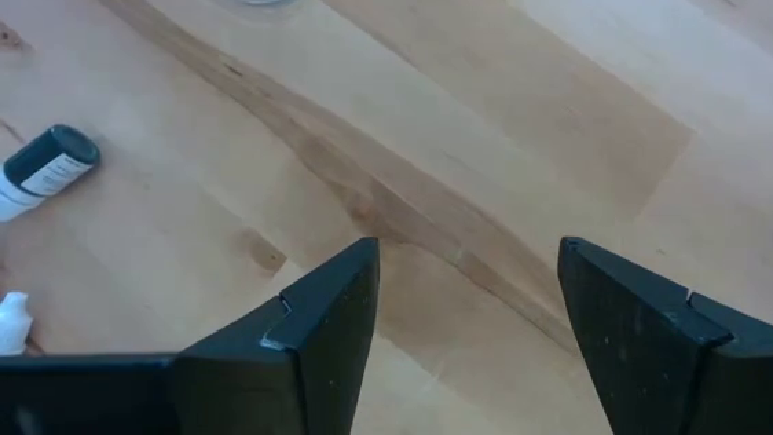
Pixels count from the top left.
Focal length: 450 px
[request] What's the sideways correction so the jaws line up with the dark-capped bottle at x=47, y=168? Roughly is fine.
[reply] Left 15 cm
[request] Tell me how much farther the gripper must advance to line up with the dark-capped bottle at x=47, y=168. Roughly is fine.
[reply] Approximately 6 cm
